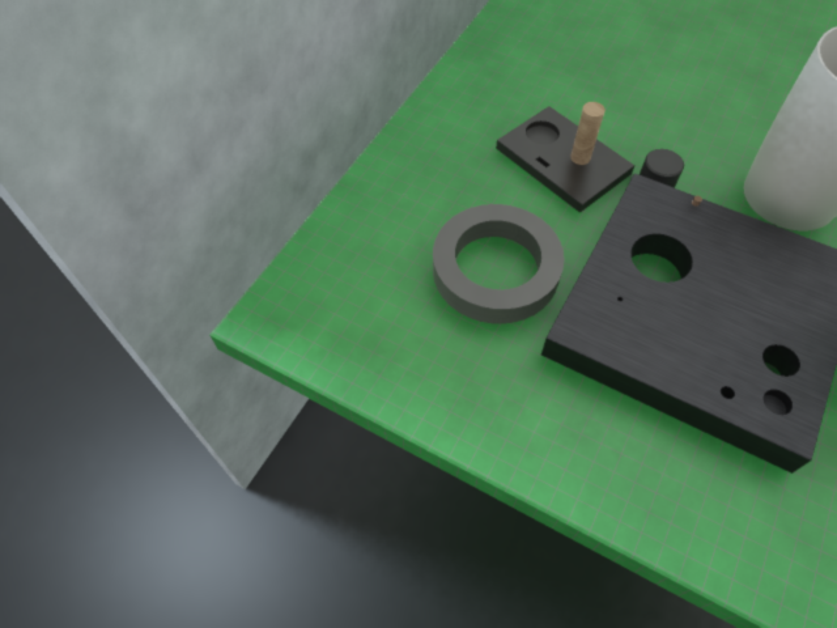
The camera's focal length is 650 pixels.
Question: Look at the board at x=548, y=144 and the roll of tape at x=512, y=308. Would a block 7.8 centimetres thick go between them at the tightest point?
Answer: No

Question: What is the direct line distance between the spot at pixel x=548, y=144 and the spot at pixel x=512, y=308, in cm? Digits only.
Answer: 21.0

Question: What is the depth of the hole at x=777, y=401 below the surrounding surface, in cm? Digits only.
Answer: 1.1

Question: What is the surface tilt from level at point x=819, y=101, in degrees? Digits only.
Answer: 90

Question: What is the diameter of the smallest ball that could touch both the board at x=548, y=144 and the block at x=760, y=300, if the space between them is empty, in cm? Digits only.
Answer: 1.4

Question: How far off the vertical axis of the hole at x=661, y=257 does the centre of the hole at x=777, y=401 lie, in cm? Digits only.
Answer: 14.8

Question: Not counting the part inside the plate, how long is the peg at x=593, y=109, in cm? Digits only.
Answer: 6.0

